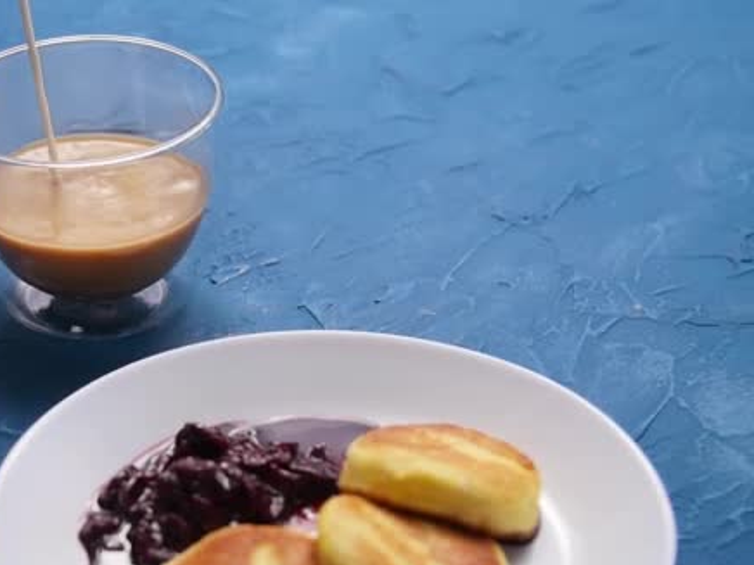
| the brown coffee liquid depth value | 0.674 m |
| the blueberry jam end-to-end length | 0.093 m |
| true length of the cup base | 0.055 m |
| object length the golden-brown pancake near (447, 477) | 0.057 m |
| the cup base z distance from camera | 0.700 m |
